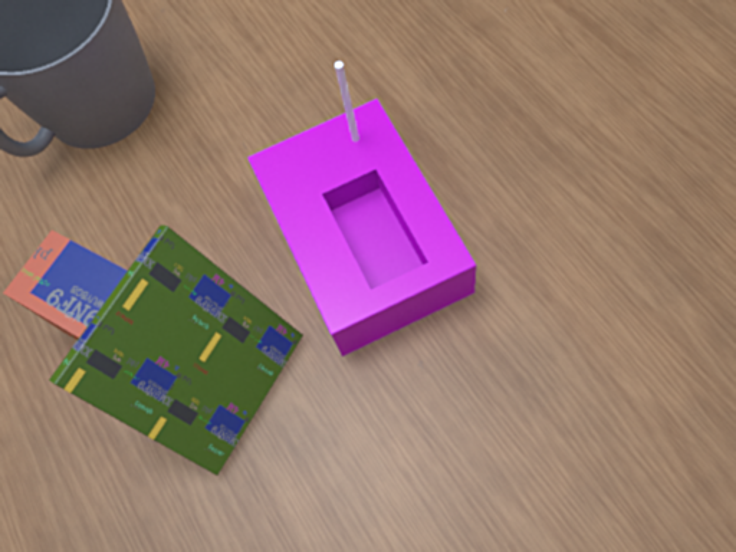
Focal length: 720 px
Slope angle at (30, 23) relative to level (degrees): 84
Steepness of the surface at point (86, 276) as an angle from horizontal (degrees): 0
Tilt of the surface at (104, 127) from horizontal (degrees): 82
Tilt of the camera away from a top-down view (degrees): 24
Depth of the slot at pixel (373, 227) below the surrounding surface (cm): 2
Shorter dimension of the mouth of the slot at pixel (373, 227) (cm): 3
